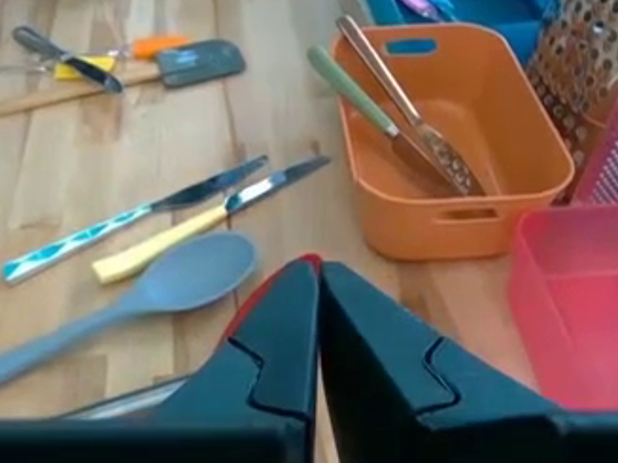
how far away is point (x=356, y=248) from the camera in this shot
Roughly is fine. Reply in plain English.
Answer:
In camera coordinates, point (x=356, y=248) has a depth of 0.47 metres.
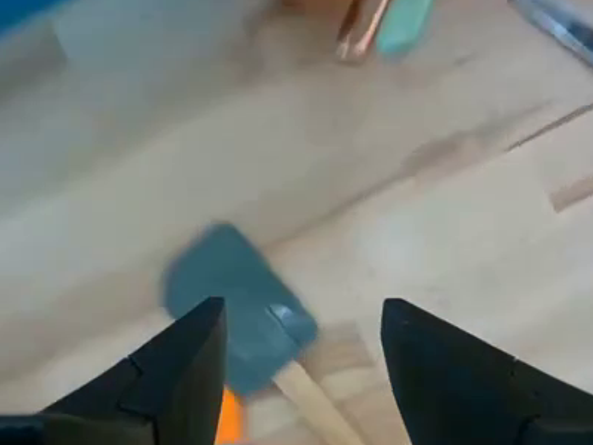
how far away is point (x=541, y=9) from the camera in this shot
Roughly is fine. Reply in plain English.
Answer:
In camera coordinates, point (x=541, y=9) has a depth of 0.27 metres.
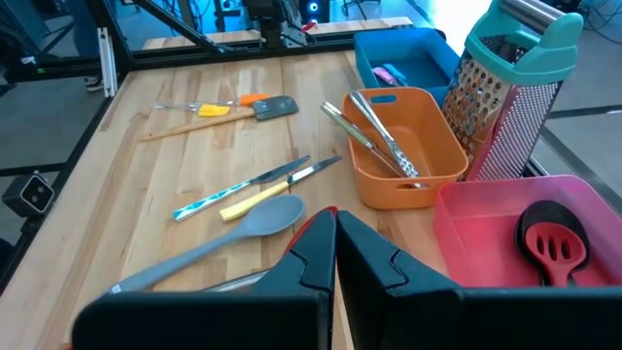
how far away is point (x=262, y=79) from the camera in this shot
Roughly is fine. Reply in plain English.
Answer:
In camera coordinates, point (x=262, y=79) has a depth of 0.72 metres.
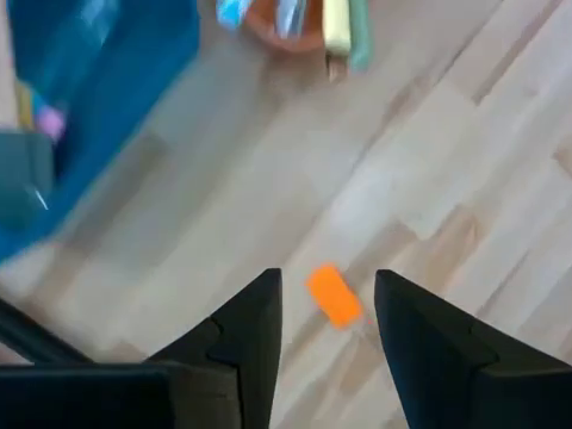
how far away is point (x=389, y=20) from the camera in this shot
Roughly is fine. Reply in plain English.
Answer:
In camera coordinates, point (x=389, y=20) has a depth of 0.34 metres.
